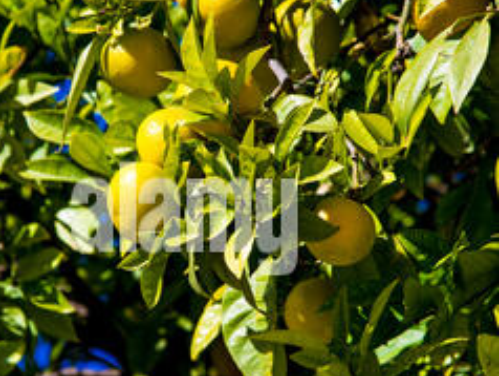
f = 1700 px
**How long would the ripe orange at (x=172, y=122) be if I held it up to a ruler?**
Around 0.08 meters.

